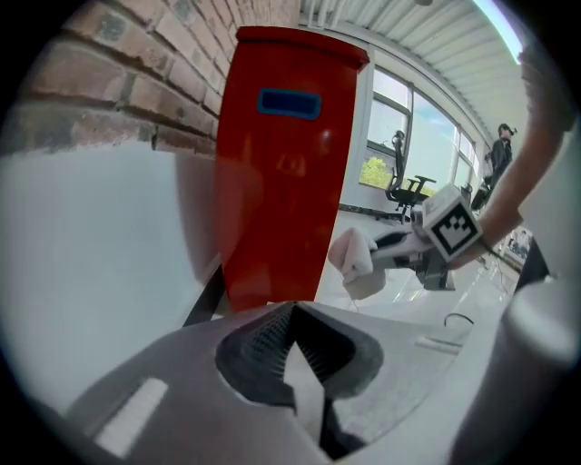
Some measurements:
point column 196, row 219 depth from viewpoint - 23.5 cm
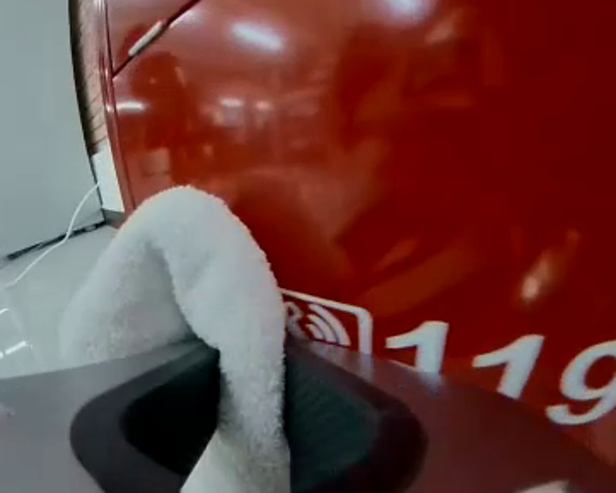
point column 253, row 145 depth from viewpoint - 8.4 cm
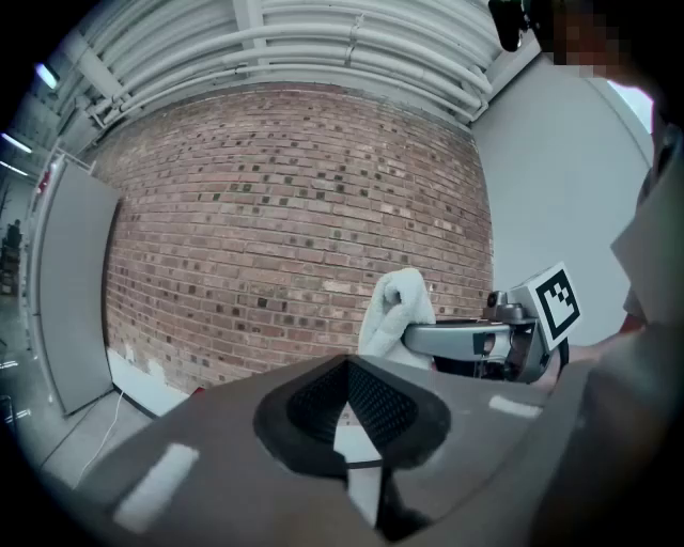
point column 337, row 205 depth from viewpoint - 72.1 cm
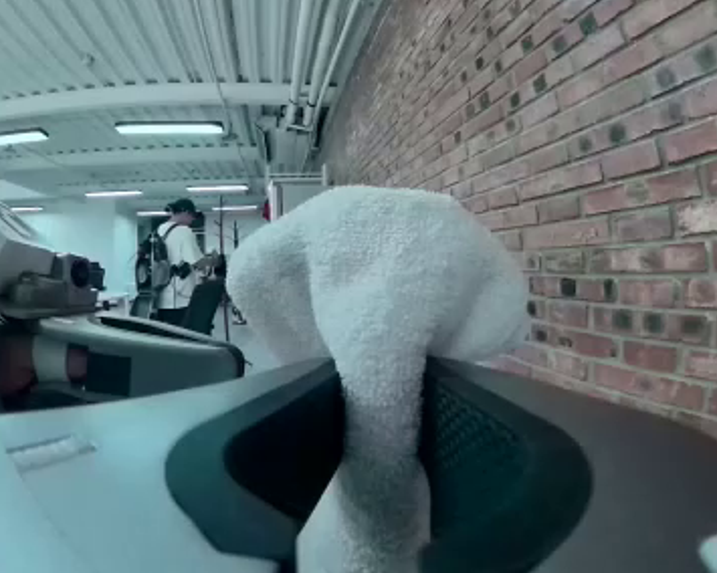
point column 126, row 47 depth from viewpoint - 180.3 cm
